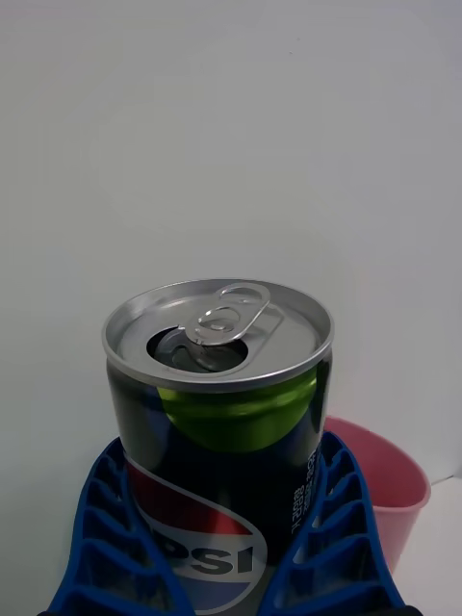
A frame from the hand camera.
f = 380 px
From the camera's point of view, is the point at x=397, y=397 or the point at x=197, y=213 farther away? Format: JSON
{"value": "point at x=397, y=397"}
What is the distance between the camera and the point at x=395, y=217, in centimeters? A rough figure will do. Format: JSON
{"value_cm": 47}
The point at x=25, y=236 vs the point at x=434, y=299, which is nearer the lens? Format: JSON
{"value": "point at x=25, y=236"}
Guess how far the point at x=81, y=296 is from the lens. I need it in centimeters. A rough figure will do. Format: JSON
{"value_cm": 29}
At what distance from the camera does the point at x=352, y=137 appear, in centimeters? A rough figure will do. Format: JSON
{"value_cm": 40}
